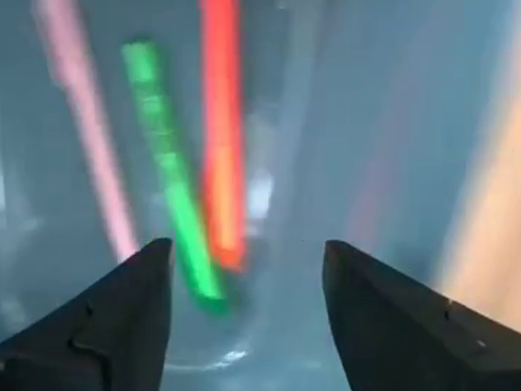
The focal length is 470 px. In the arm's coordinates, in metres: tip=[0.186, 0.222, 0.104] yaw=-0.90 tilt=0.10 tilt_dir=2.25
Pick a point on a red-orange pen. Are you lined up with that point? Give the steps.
Red-orange pen: at (221, 106)
Where the gripper would land: (262, 135)
Error right in the image: about -0.019 m
Error up in the image: about 0.015 m
Image right, in the arm's axes = (cos(yaw), sin(yaw)) = (cos(-0.90), sin(-0.90)) = (0.622, -0.783)
Image up, in the arm's axes = (-sin(yaw), cos(yaw)) = (0.783, 0.622)
Move = error right * image right + error up * image up = -0.019 * (0.622, -0.783) + 0.015 * (0.783, 0.622) = (0.000, 0.024) m
Goal = tip + move = (0.186, 0.222) + (0.000, 0.024) = (0.186, 0.246) m
Length of the move = sqrt(0.000^2 + 0.024^2) = 0.024 m
Lined up (within 0.02 m)? 0.024 >= 0.02, so no
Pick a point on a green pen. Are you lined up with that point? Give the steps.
Green pen: at (169, 169)
Where the gripper would land: (262, 135)
Error right in the image: about -0.044 m
Error up in the image: about -0.015 m
Image right, in the arm's axes = (cos(yaw), sin(yaw)) = (cos(-0.90), sin(-0.90)) = (0.622, -0.783)
Image up, in the arm's axes = (-sin(yaw), cos(yaw)) = (0.783, 0.622)
Move = error right * image right + error up * image up = -0.044 * (0.622, -0.783) + (-0.015) * (0.783, 0.622) = (-0.039, 0.025) m
Goal = tip + move = (0.186, 0.222) + (-0.039, 0.025) = (0.147, 0.247) m
Length of the move = sqrt((-0.039)^2 + 0.025^2) = 0.046 m
Lined up (within 0.02 m)? 0.046 >= 0.02, so no
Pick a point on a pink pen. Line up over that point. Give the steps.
Pink pen: at (83, 121)
Where the gripper would land: (262, 135)
Error right in the image: about -0.083 m
Error up in the image: about 0.008 m
Image right, in the arm's axes = (cos(yaw), sin(yaw)) = (cos(-0.90), sin(-0.90)) = (0.622, -0.783)
Image up, in the arm's axes = (-sin(yaw), cos(yaw)) = (0.783, 0.622)
Move = error right * image right + error up * image up = -0.083 * (0.622, -0.783) + 0.008 * (0.783, 0.622) = (-0.045, 0.070) m
Goal = tip + move = (0.186, 0.222) + (-0.045, 0.070) = (0.141, 0.292) m
Length of the move = sqrt((-0.045)^2 + 0.070^2) = 0.083 m
Lined up already (within 0.02 m)? 0.083 >= 0.02, so no
